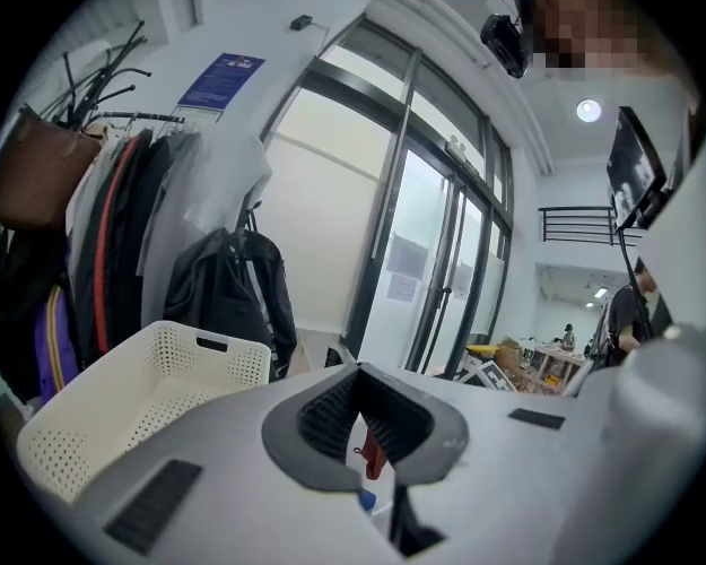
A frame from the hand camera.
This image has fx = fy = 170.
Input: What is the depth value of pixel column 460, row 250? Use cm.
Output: 162.2
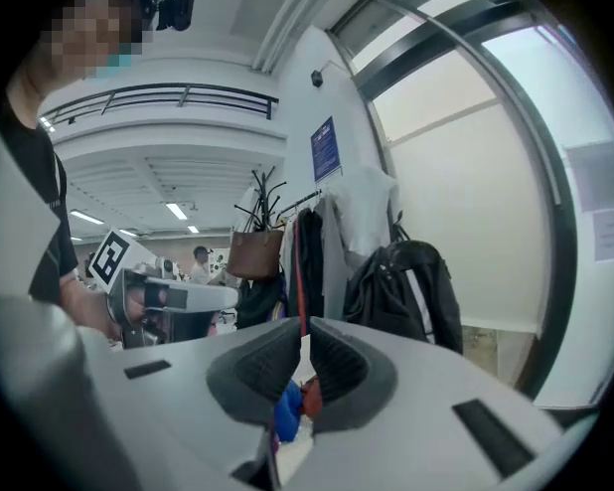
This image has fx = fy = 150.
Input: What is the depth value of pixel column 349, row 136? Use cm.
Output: 81.8
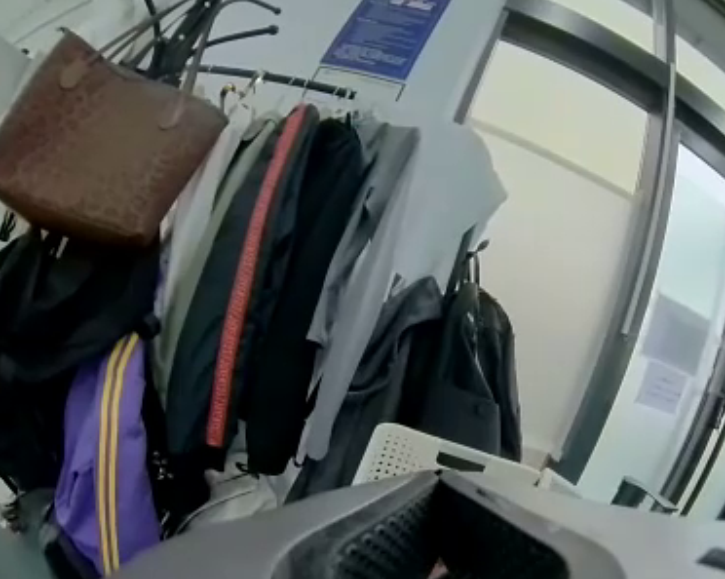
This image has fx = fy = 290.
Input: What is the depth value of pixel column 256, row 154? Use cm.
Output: 51.3
